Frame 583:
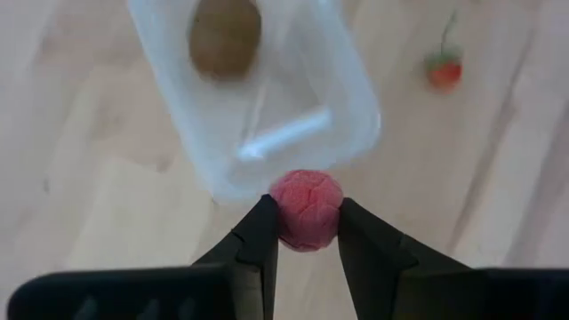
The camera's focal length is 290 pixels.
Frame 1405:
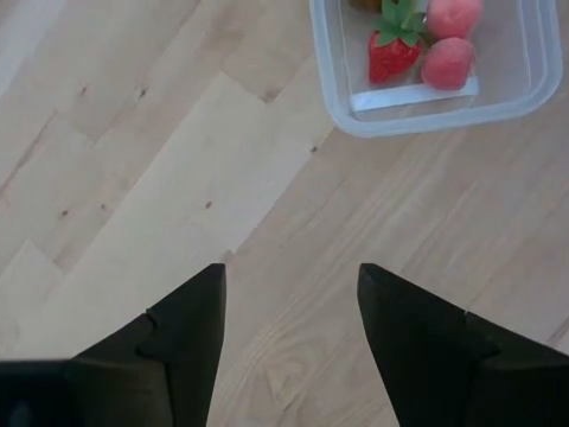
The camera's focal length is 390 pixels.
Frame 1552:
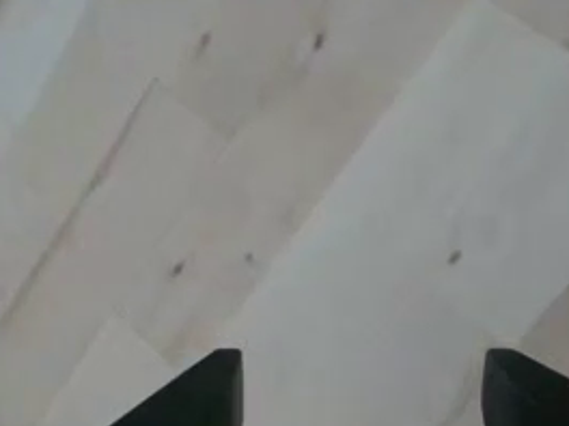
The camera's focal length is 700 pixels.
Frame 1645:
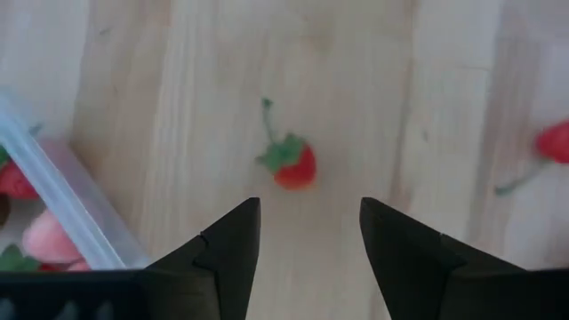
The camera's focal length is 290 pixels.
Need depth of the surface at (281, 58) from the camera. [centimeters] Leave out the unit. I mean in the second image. 27.6
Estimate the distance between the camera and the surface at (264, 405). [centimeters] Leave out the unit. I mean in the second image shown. 26.2
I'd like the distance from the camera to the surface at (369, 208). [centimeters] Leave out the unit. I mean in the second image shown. 26.2
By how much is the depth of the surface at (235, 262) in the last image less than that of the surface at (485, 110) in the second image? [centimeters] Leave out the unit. 13.6
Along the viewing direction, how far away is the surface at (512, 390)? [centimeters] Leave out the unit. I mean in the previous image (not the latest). 9.1
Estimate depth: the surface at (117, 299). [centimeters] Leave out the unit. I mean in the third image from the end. 27.8
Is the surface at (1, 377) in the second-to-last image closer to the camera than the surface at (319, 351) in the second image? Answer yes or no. no
